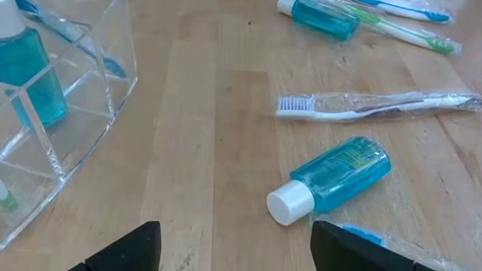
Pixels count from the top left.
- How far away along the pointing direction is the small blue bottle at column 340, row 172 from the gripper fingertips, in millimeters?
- The remaining forward travel before the fingers are even with the small blue bottle at column 340, row 172 is 103 mm.
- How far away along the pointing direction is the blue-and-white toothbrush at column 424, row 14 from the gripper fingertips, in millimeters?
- The remaining forward travel before the fingers are even with the blue-and-white toothbrush at column 424, row 14 is 321 mm.
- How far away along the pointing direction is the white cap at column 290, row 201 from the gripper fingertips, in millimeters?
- The remaining forward travel before the fingers are even with the white cap at column 290, row 201 is 83 mm.
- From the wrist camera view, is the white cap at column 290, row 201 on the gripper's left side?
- no
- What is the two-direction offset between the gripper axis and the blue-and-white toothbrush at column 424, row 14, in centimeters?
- To line the gripper up with the blue-and-white toothbrush at column 424, row 14 in its own frame, it should move 24.3 cm to the right and 10.0 cm up.
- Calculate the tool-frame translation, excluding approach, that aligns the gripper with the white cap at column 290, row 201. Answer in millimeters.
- In the tool frame, pointing the fingers straight at the white cap at column 290, row 201 calls for a shift of 41 mm to the right and 27 mm down.
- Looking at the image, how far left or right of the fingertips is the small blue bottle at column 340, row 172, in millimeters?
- The arm's lateral step to align the jaws with the small blue bottle at column 340, row 172 is 77 mm to the right.
